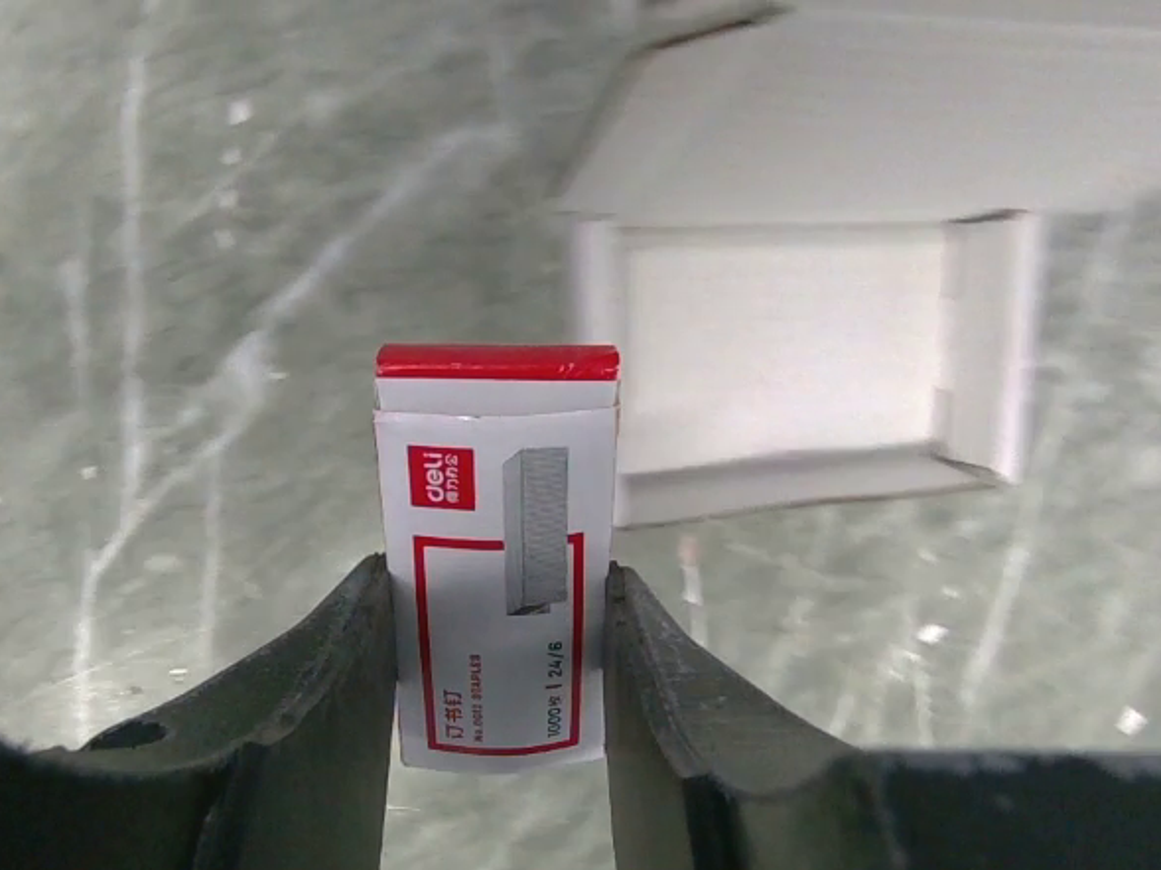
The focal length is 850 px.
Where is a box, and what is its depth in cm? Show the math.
Location: (495, 413)
Edges: (389, 559), (610, 559)
Size in pixels = 610 - 389 = 221 px
True size ≈ 3.4 cm
Depth = focal length * true size / size in pixels = 850 * 3.4 / 221 = 13.1 cm
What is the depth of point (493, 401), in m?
0.12
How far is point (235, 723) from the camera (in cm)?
8.0
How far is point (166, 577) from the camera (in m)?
0.22
